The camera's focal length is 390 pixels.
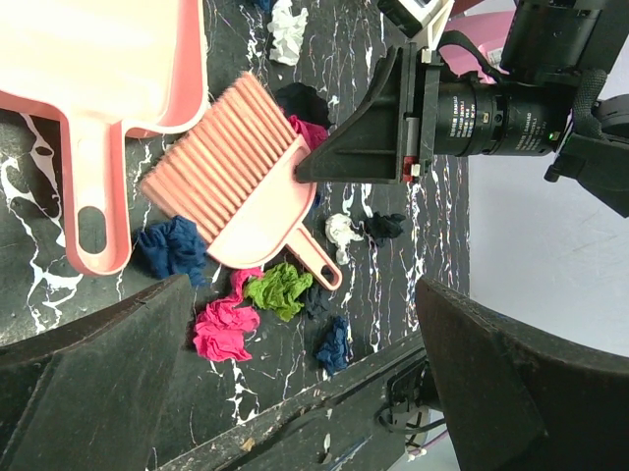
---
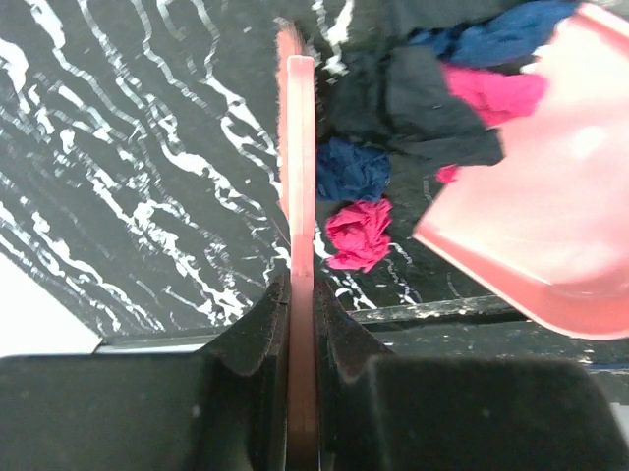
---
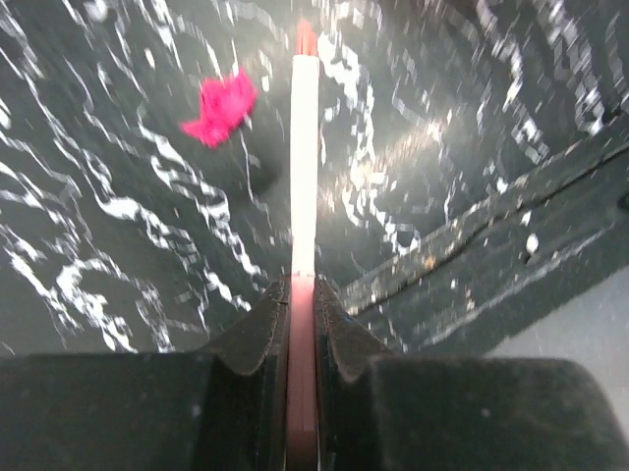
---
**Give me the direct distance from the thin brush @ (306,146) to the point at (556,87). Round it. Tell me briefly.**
About 13 inches.

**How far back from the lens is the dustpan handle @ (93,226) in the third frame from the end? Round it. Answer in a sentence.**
The depth is 7 inches.

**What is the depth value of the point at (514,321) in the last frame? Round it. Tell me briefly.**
Roughly 16 inches from the viewpoint.

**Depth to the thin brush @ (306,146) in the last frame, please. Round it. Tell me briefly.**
5 inches or so.

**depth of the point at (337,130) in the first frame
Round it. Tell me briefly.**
Roughly 12 inches.

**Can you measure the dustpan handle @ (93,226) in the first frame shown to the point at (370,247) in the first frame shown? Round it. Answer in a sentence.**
They're about 13 inches apart.

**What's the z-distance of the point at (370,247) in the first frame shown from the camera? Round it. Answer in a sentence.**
That's 18 inches.

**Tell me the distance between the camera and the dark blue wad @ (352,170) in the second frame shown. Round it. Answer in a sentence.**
The camera is 9 inches from the dark blue wad @ (352,170) in the second frame shown.

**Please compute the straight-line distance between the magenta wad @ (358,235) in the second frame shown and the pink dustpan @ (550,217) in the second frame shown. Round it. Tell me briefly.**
Around 4 inches, point to point.

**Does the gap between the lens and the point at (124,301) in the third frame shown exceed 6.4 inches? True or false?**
True.

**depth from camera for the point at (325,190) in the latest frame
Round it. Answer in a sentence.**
It's about 13 inches away.

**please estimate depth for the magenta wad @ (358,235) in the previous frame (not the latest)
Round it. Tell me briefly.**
Around 10 inches.

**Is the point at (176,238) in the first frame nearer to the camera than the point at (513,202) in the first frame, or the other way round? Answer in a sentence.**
It looks like the point at (176,238) in the first frame is nearer.

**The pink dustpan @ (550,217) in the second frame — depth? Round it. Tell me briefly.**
Looks like 9 inches.

